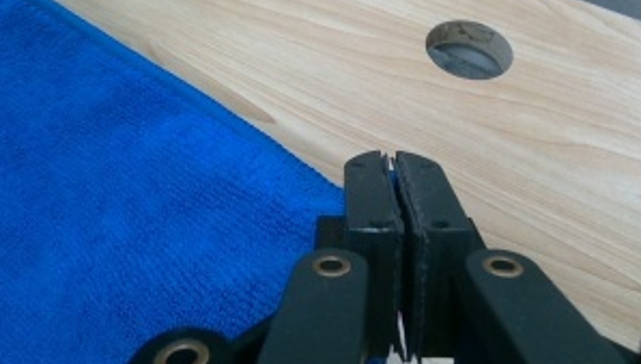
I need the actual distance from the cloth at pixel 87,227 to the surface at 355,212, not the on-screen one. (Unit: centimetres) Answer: Looks like 14.9 centimetres.
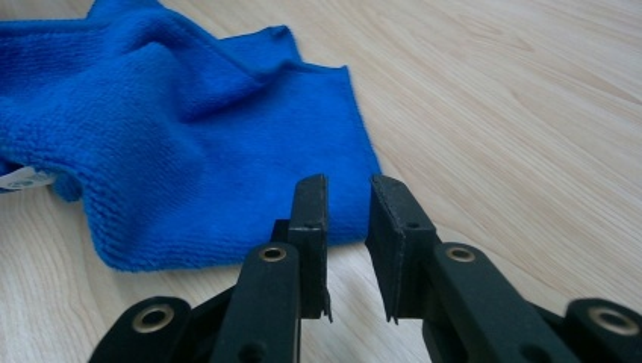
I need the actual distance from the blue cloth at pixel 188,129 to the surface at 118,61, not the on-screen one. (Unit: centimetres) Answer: Looks like 4.2 centimetres.
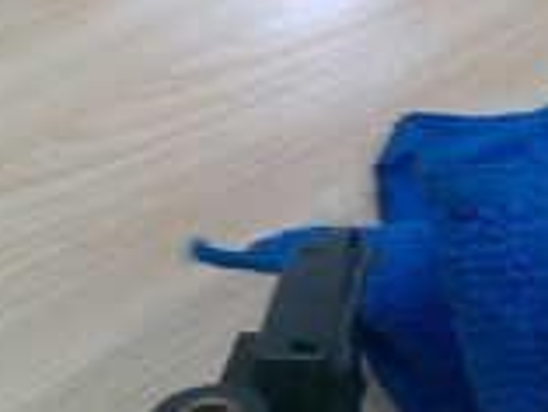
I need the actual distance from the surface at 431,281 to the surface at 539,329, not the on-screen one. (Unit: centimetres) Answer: Looks like 4.0 centimetres.
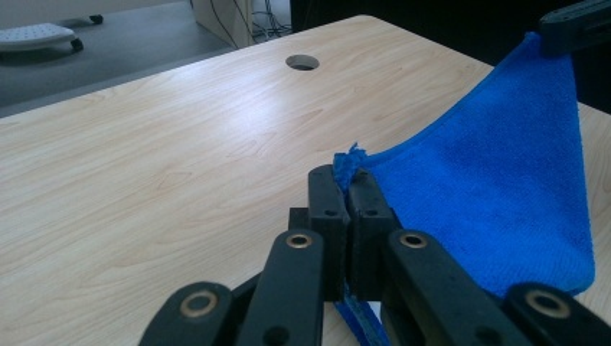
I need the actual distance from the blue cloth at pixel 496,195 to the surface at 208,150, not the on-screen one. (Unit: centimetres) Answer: Looks like 24.9 centimetres.
